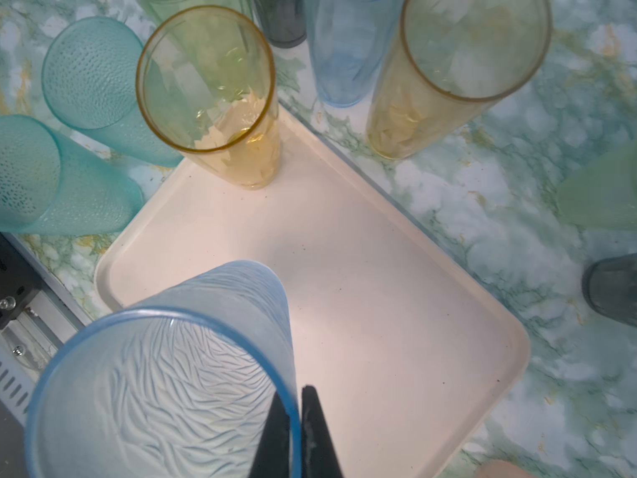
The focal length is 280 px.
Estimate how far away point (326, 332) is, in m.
0.29
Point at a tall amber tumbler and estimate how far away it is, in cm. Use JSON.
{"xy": [469, 30], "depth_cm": 18.8}
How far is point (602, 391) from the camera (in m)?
0.27
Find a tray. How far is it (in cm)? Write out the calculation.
Pixel: (410, 348)
Endpoints: (165, 181), (468, 437)
Span in pixels = √((468 - 165)² + (437 - 181)²) = 397 px
Real span ≈ 39.1 cm
Distance from the camera = focal length · real span / span in pixels = 280 · 39.1 / 397 = 27.6 cm
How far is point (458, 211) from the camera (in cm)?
29.4
